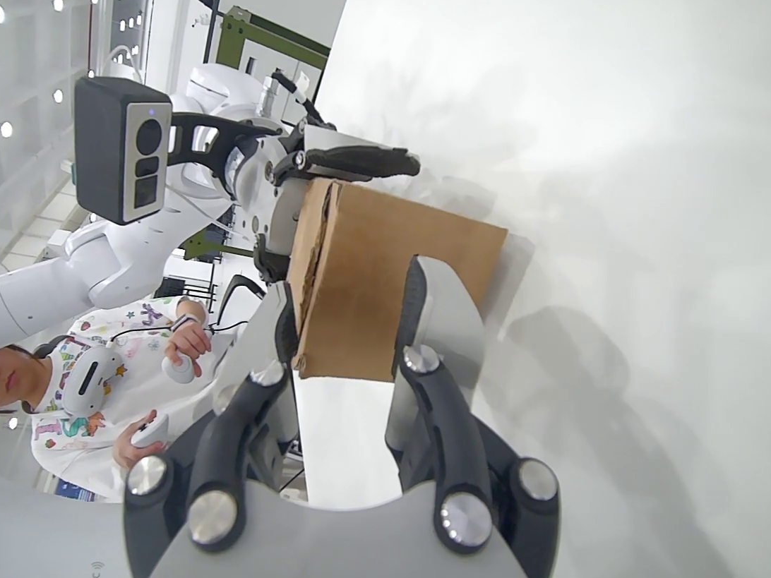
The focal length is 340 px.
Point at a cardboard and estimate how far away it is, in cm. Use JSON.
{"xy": [358, 237], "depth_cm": 12.5}
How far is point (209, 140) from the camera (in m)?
0.239
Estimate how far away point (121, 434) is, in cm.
68.6
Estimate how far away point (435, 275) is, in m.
0.100
